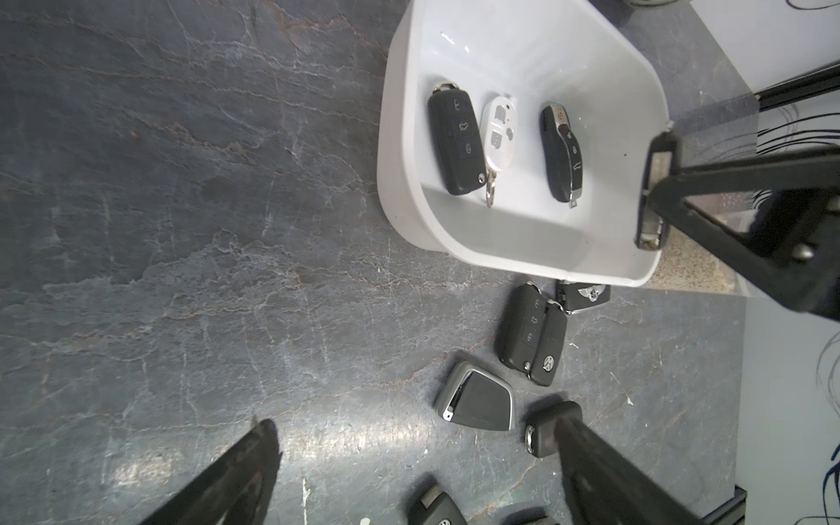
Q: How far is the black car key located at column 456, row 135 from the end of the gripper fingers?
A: Measured at the fingertips, my distance to the black car key located at column 456, row 135 is 6.5 inches.
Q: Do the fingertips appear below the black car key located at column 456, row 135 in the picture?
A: Yes.
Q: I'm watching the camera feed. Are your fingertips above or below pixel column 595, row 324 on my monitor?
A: The fingertips appear below pixel column 595, row 324 in the photo.
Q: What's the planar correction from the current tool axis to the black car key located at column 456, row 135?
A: To line the gripper up with the black car key located at column 456, row 135 in its own frame, it should move 1.0 inches right and 2.8 inches up.
